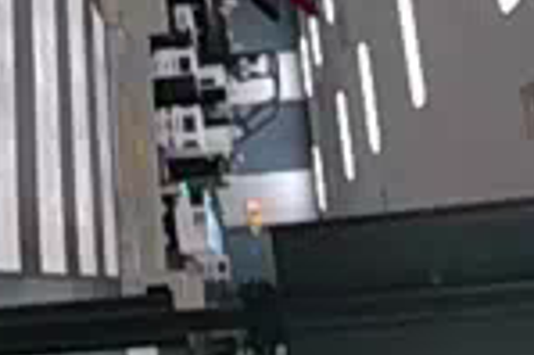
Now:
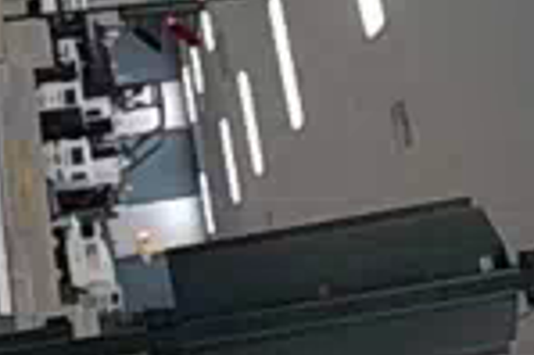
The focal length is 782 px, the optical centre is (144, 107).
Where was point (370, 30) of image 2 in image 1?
[506, 4]
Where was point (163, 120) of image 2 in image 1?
[277, 90]
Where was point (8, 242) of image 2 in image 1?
[118, 205]
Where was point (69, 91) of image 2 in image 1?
[184, 58]
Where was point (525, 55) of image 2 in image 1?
out of view
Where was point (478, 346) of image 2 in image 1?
out of view
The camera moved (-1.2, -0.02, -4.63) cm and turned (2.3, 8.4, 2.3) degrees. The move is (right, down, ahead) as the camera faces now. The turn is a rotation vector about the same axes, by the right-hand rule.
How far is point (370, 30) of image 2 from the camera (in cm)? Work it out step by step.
Match in image 1: (506, 4)
Lens distortion: small
Without the rotation = (506, 4) rotated by (-2.3, -8.4, -2.3) degrees = (370, 29)
Parallax in y = 29 - 30 = -1 px, too small to triangulate
Depth by eye: about 472.5 cm
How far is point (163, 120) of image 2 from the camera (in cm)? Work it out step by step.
Match in image 1: (277, 90)
Lens distortion: small
Without the rotation = (277, 90) rotated by (-2.3, -8.4, -2.3) degrees = (161, 118)
Parallax in x = 161 - 163 = -2 px, too small to triangulate
Depth by eye: about 1296.3 cm
